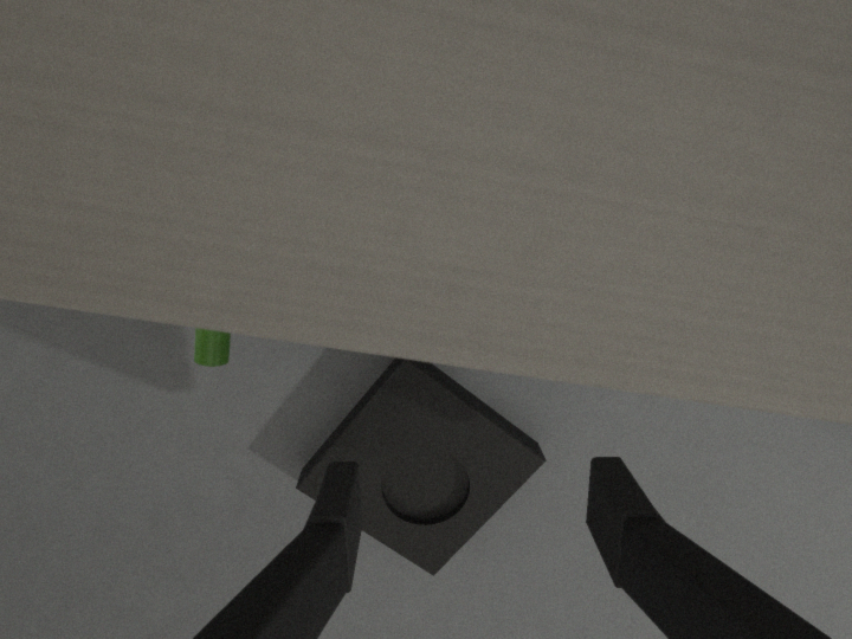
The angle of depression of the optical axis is 73°.
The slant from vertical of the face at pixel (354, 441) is 90°.
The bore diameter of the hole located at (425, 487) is 31 millimetres.
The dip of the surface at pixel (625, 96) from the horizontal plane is 0°.
